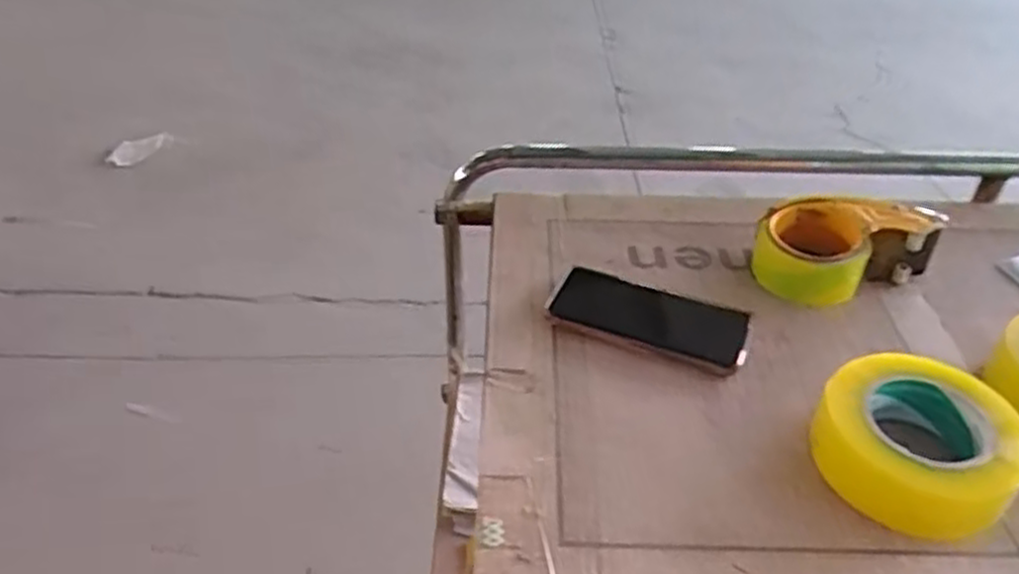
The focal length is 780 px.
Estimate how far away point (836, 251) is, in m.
0.676
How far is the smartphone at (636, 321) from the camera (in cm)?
65.8
